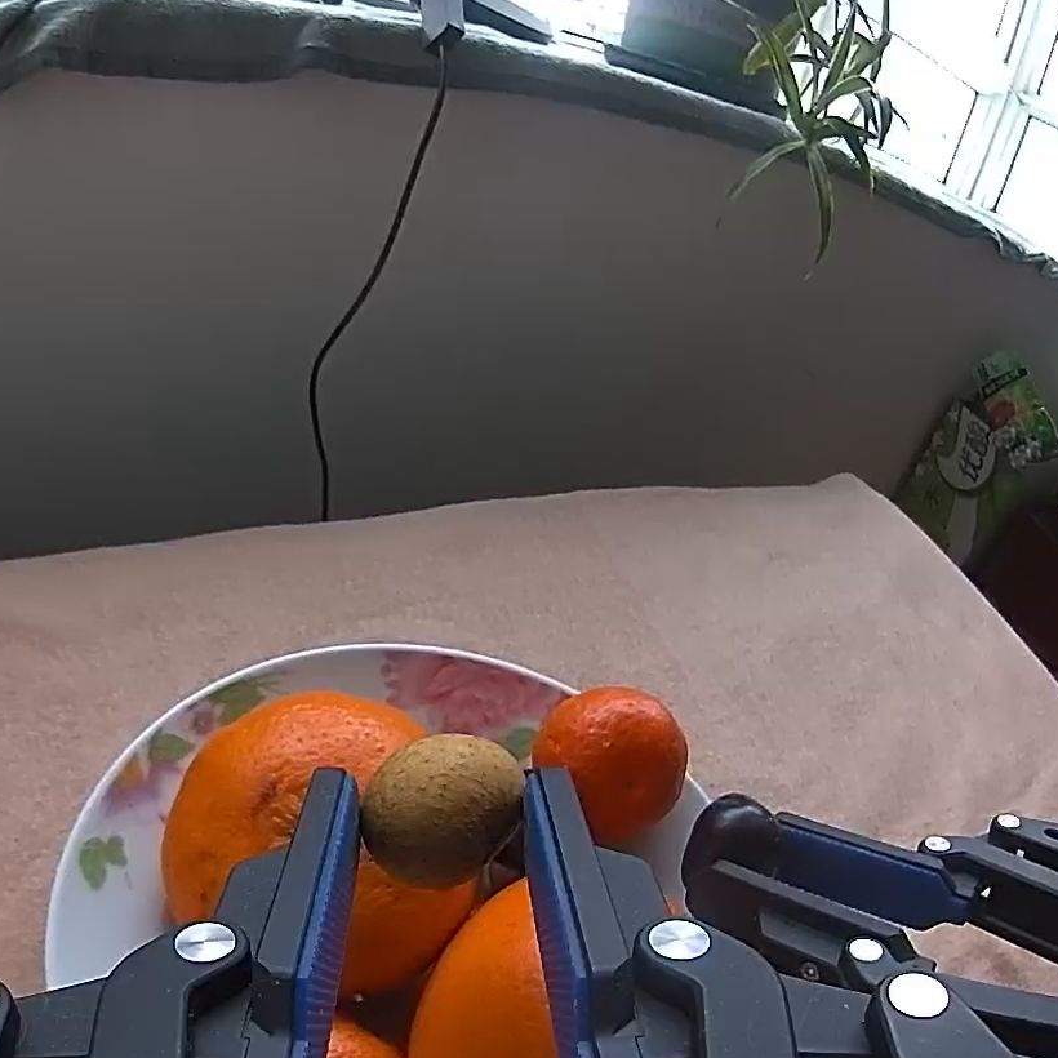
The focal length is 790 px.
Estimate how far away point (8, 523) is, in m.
0.397
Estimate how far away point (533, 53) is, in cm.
34.7
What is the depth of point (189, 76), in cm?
29.1
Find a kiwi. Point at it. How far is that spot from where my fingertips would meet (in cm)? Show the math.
Where the fingertips would meet: pixel (440, 794), depth ≈ 13.1 cm
Kiwi: pixel (443, 807), depth ≈ 11.3 cm
Forward = object depth − fingertip depth = 11.3 − 13.1 = -1.8 cm
Right of the fingertips ≈ 0.0 cm
Down from the fingertips ≈ -0.3 cm
Distance = √(forward² + right² + down²) = √((-1.8)² + 0.0² + (-0.3)²) = 1.8 cm
